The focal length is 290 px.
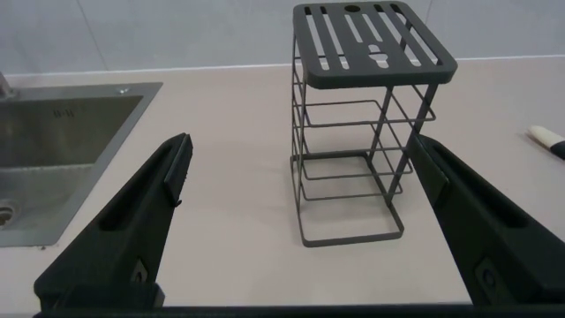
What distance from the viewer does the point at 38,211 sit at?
613 mm

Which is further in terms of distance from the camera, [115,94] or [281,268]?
[115,94]

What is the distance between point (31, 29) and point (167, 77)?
1.028 ft

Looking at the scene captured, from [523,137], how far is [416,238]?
288 mm

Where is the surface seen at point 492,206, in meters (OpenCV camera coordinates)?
(0.064, 0.012, 0.086)

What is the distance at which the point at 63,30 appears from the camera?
635 millimetres

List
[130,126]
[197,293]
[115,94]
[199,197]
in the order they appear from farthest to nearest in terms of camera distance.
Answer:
1. [115,94]
2. [130,126]
3. [199,197]
4. [197,293]

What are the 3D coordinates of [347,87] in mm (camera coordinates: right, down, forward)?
(45, -54, 195)

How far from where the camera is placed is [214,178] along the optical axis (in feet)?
1.34

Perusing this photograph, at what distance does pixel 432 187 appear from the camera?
0.11 metres

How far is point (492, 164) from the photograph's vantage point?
1.327 feet

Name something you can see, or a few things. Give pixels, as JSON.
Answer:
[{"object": "rack", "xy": [364, 115]}]

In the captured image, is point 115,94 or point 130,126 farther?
point 115,94

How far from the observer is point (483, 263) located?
8.2cm

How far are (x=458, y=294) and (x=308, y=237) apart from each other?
15.6 cm

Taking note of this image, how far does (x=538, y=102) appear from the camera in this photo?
0.51 meters

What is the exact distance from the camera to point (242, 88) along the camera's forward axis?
0.60 m

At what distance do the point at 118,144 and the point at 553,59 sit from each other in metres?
0.92
